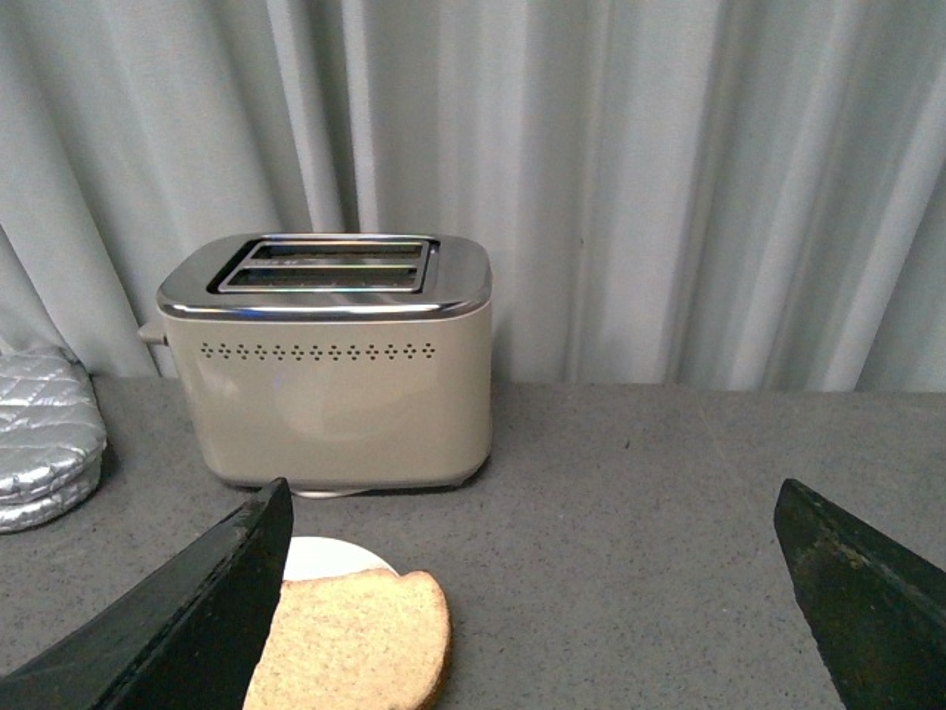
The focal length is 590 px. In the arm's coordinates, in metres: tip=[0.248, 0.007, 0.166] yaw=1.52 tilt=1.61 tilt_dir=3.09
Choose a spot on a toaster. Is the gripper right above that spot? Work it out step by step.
Toaster: pixel (330, 354)
Spot straight below the gripper: below the picture
Offset right in the picture ≈ -0.116 m
Offset up in the picture ≈ 0.298 m
Picture right, in the arm's axes = (cos(yaw), sin(yaw)) = (cos(1.52), sin(1.52)) = (0.051, 0.999)
Picture up, in the arm's axes = (-sin(yaw), cos(yaw)) = (-0.999, 0.051)
Move = offset right * picture right + offset up * picture up = -0.116 * (0.051, 0.999) + 0.298 * (-0.999, 0.051) = (-0.304, -0.101) m
Target = tip + move = (0.248, 0.007) + (-0.304, -0.101) = (-0.056, -0.094) m
Length of the move = sqrt((-0.304)^2 + (-0.101)^2) = 0.320 m
Lined up (within 0.02 m)? 0.320 >= 0.02, so no
